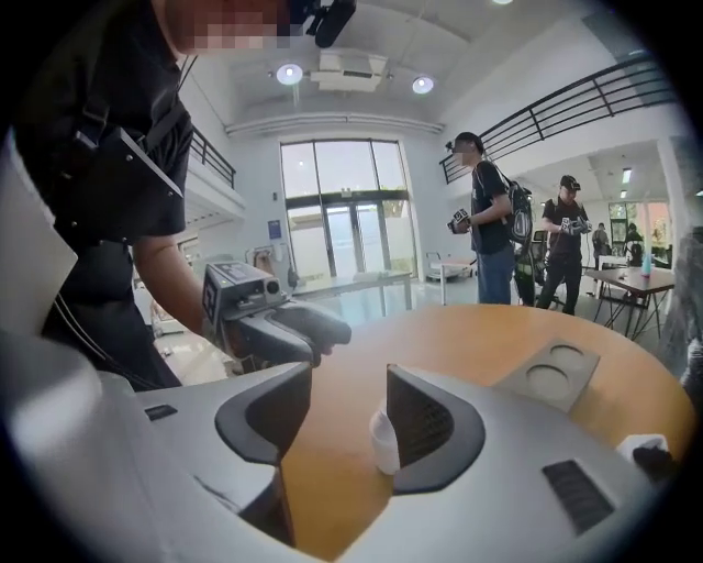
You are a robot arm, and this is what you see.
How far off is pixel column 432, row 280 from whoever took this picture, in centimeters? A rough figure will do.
594 centimeters
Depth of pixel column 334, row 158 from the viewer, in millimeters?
5302 millimeters
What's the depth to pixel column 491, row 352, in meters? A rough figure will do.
0.44 meters
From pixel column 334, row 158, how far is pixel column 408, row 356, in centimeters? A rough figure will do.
675 centimeters
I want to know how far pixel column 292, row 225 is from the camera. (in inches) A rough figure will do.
211 inches
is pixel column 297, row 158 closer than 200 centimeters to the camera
no
